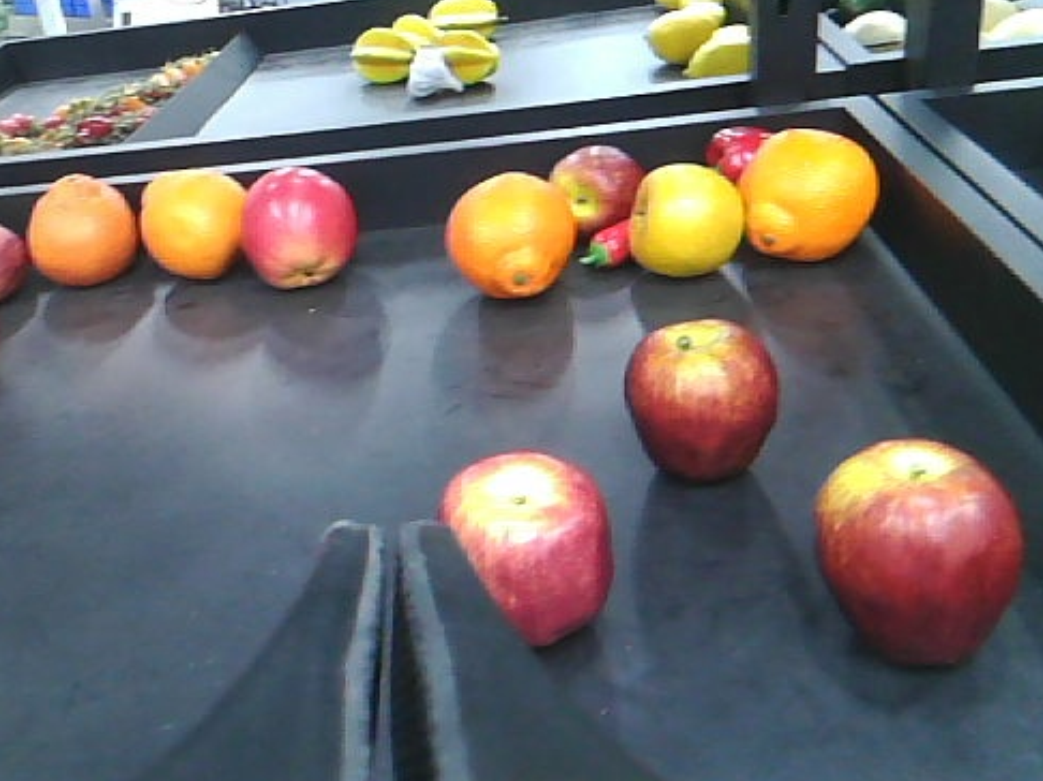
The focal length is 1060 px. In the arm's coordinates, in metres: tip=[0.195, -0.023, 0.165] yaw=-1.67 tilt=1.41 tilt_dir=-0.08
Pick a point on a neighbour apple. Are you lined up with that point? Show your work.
Neighbour apple: pixel (700, 387)
Spot straight below the gripper: (386, 604)
Error right in the picture ≈ 0.136 m
Error up in the picture ≈ 0.348 m
Picture right, in the arm's axes = (cos(yaw), sin(yaw)) = (cos(-1.67), sin(-1.67)) = (-0.099, -0.995)
Picture up, in the arm's axes = (-sin(yaw), cos(yaw)) = (0.995, -0.099)
Move = error right · picture right + error up · picture up = 0.136 · (-0.099, -0.995) + 0.348 · (0.995, -0.099) = (0.333, -0.170) m
New position = tip + move = (0.195, -0.023) + (0.333, -0.170) = (0.528, -0.193) m
Distance to move = √(0.333² + (-0.170)²) = 0.374 m
Lined up (within 0.02 m)? 0.374 ≥ 0.02, so no
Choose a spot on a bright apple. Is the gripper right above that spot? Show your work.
Bright apple: pixel (919, 531)
Spot straight below the gripper: (386, 604)
Error right in the picture ≈ 0.181 m
Error up in the picture ≈ 0.216 m
Picture right, in the arm's axes = (cos(yaw), sin(yaw)) = (cos(-1.67), sin(-1.67)) = (-0.099, -0.995)
Picture up, in the arm's axes = (-sin(yaw), cos(yaw)) = (0.995, -0.099)
Move = error right · picture right + error up · picture up = 0.181 · (-0.099, -0.995) + 0.216 · (0.995, -0.099) = (0.197, -0.201) m
New position = tip + move = (0.195, -0.023) + (0.197, -0.201) = (0.392, -0.224) m
Distance to move = √(0.197² + (-0.201)²) = 0.281 m
Lined up (within 0.02 m)? 0.281 ≥ 0.02, so no
